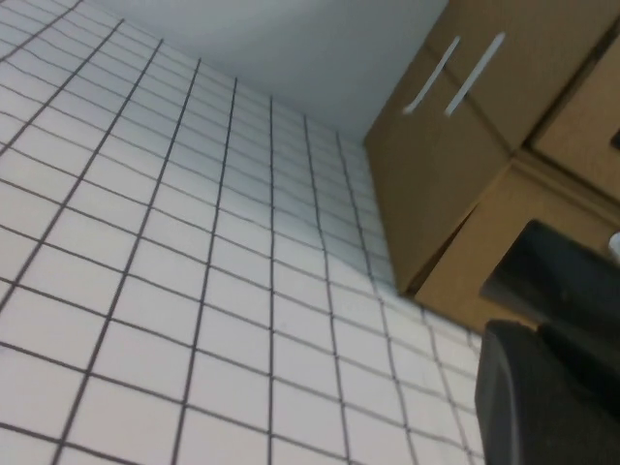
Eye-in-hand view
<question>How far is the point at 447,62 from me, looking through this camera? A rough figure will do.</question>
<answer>roughly 63 cm</answer>
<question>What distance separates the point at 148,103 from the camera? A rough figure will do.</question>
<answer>roughly 55 cm</answer>
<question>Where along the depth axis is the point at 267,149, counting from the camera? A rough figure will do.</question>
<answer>roughly 61 cm</answer>
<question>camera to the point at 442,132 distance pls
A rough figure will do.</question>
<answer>roughly 57 cm</answer>
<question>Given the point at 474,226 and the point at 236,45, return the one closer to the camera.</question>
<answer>the point at 474,226</answer>
